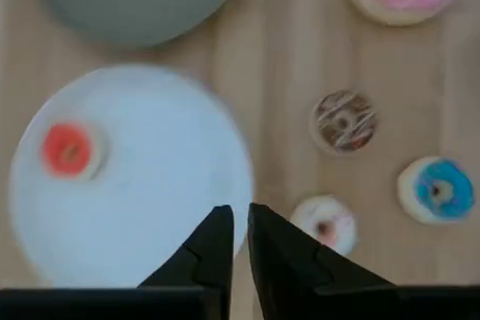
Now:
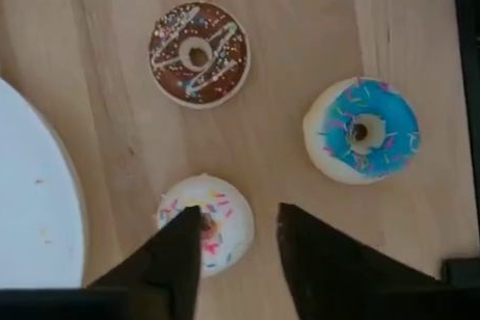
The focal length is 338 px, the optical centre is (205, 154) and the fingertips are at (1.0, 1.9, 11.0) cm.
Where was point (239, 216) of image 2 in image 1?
[352, 226]
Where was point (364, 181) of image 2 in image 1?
[435, 222]
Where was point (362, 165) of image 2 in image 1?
[435, 211]
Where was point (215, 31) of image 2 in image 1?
[361, 111]
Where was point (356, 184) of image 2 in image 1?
[429, 223]
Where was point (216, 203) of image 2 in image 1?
[339, 215]
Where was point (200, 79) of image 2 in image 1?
[345, 137]
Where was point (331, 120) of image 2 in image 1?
[421, 179]
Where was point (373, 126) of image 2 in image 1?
[444, 189]
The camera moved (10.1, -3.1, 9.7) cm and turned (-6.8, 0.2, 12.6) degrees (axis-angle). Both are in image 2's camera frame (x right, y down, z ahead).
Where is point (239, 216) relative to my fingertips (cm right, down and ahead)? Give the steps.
In image 1: (352, 226)
Lens distortion: small
Without the rotation = (352, 226) rotated by (6.8, -0.2, -12.6) degrees = (356, 152)
Disparity in x = 356 − 239 = 117 px
Pixels from centre = 356 − 205 = 151 px
Depth = (focal length × move right − pixels from centre × move ahead) ÷ disparity = (338 × 10.1 − 151 × 9.7) ÷ 117 = (3413.8 − 1464.7) ÷ 117 = 1949.1 ÷ 117 = 16.7 cm
Right of the camera = (x − centre x) × depth ÷ focal length = (239 − 205) × 16.7 ÷ 338 = 1.7 cm
Down from the camera = (y − centre y) × depth ÷ focal length = (216 − 154) × 16.7 ÷ 338 = 3.1 cm
From the fingertips = (right, down, depth) − fingertips = (1.7, 3.1, 16.7) − (1.0, 1.9, 11.0) = (0.7, 1.2, 5.7) cm
Would closing now pinch that exact spot? no
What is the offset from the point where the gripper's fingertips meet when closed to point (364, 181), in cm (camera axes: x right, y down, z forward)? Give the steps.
In image 1: (435, 222)
Lens distortion: small
Without the rotation = (435, 222) rotated by (6.8, -0.2, -12.6) degrees = (436, 130)
Disparity in x = 436 − 364 = 72 px
Pixels from centre = 436 − 205 = 231 px
Depth = (focal length × move right − pixels from centre × move ahead) ÷ disparity = (338 × 10.1 − 231 × 9.7) ÷ 72 = (3413.8 − 2240.7) ÷ 72 = 1173.1 ÷ 72 = 16.3 cm
Right of the camera = (x − centre x) × depth ÷ focal length = (364 − 205) × 16.3 ÷ 338 = 7.7 cm
Down from the camera = (y − centre y) × depth ÷ focal length = (181 − 154) × 16.3 ÷ 338 = 1.3 cm
From the fingertips = (right, down, depth) − fingertips = (7.7, 1.3, 16.3) − (1.0, 1.9, 11.0) = (6.7, -0.6, 5.3) cm
Would closing now pinch that exact spot? no
